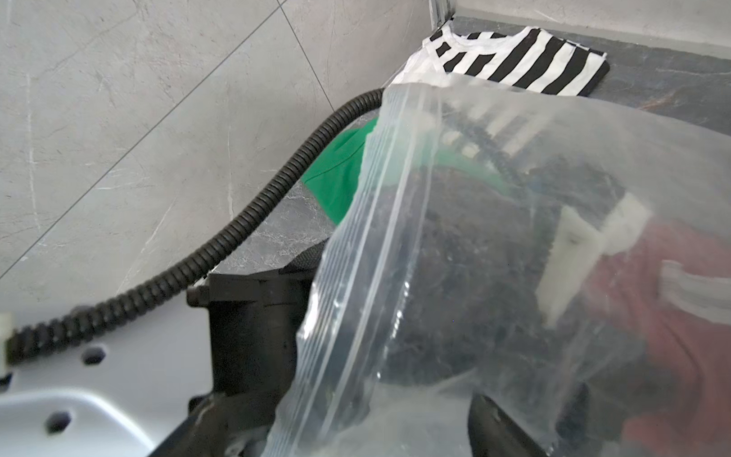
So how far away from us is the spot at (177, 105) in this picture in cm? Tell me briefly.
About 41.5 centimetres from the camera.

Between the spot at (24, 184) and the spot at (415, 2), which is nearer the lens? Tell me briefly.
The spot at (24, 184) is closest.

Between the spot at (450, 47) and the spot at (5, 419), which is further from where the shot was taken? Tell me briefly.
It's the spot at (450, 47).

